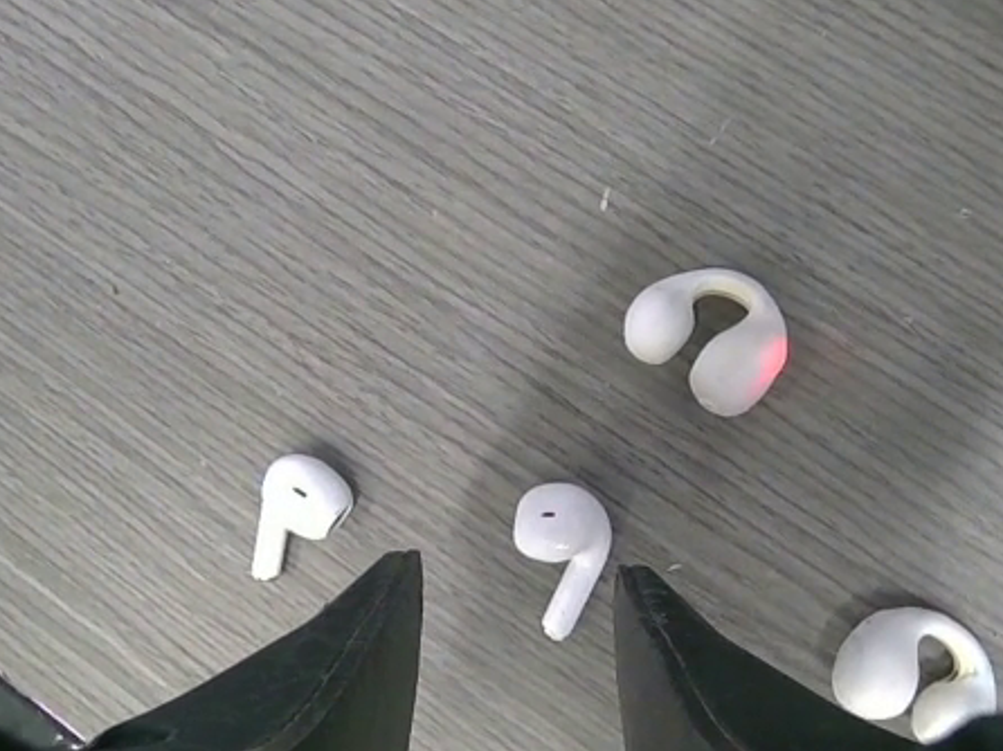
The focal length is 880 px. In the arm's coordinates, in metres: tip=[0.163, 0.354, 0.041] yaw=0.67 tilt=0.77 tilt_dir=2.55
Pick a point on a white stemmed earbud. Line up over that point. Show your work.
White stemmed earbud: pixel (563, 525)
Going straight down, the gripper lands at: (539, 568)
Error right in the image ≈ 0.005 m
Error up in the image ≈ 0.008 m
Image right, in the arm's axes = (cos(yaw), sin(yaw)) = (cos(0.67), sin(0.67)) = (0.784, 0.621)
Image up, in the arm's axes = (-sin(yaw), cos(yaw)) = (-0.621, 0.784)
Move = error right × image right + error up × image up = 0.005 × (0.784, 0.621) + 0.008 × (-0.621, 0.784) = (-0.001, 0.009) m
Goal = tip + move = (0.163, 0.354) + (-0.001, 0.009) = (0.162, 0.363) m
Distance to move = √((-0.001)² + 0.009²) = 0.009 m
Lined up already (within 0.02 m)? 0.009 < 0.02, so yes
